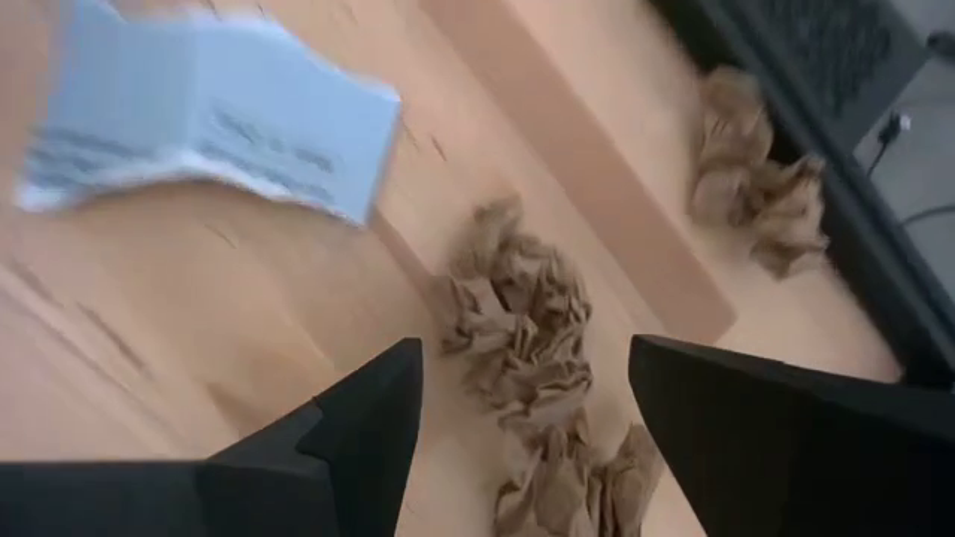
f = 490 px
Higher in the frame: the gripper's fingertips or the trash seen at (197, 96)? The trash seen at (197, 96).
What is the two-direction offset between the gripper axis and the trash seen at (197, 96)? Left 95 mm and up 55 mm.
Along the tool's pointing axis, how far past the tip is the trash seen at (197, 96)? Approximately 57 mm.
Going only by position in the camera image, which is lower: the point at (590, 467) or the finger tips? The point at (590, 467).
